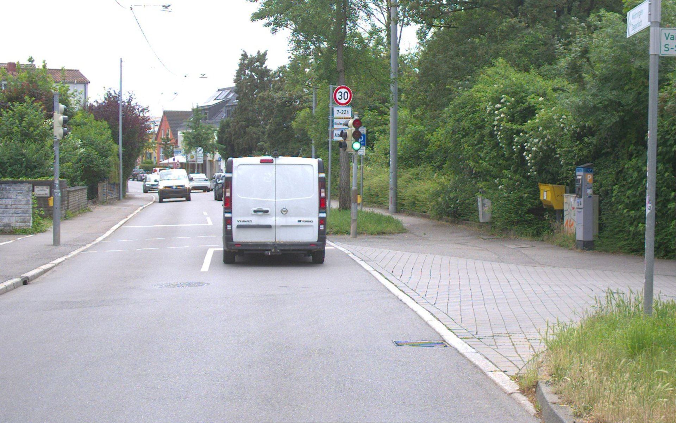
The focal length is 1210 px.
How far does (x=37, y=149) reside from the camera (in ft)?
138

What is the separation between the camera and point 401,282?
61.3ft

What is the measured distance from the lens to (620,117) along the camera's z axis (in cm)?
2514

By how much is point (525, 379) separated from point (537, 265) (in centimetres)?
1442

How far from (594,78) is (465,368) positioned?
666 inches

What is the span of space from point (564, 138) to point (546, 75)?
8.18ft

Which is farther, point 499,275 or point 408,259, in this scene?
point 408,259

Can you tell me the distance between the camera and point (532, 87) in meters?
29.4

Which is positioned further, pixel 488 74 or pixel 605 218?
pixel 488 74

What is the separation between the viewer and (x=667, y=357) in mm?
8659

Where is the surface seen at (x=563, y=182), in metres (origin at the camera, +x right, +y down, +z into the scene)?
(5.54, -0.59, 29.42)

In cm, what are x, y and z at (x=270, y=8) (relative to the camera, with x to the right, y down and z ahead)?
(-201, -604, 3688)

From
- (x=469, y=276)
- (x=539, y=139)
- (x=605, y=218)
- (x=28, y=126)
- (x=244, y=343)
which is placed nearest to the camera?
(x=244, y=343)

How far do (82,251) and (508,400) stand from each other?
18.0 meters

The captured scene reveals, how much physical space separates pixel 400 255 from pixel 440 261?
135 cm

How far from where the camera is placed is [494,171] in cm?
3396

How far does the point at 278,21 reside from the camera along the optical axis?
37421 mm

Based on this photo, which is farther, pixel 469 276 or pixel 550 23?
pixel 550 23

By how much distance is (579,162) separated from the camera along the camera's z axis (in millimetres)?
27984

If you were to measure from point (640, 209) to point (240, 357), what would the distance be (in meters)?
16.4

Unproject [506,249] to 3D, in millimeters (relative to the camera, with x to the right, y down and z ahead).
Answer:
(3809, 940, 26911)

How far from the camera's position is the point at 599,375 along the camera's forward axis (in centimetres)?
836

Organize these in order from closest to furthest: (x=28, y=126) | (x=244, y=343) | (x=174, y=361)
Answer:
(x=174, y=361) → (x=244, y=343) → (x=28, y=126)
